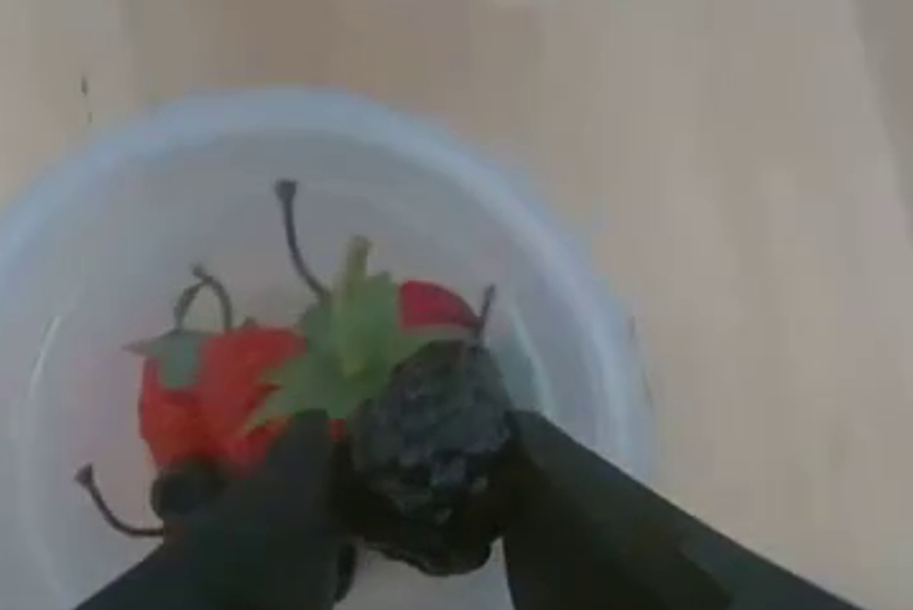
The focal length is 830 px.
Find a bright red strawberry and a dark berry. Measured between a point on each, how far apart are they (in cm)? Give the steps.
Bright red strawberry: at (241, 353), depth ≈ 13.6 cm
Dark berry: at (424, 501), depth ≈ 8.7 cm
Difference in the image plane ≈ 2.9 cm
Depth difference = 13.6 − 8.7 = 4.9 cm
Total distance = √(difference in the image plane² + depth difference²) = √(2.9² + 4.9²) = 5.7 cm
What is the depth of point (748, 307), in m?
0.201
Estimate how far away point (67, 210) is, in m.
0.129
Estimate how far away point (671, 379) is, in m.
0.199
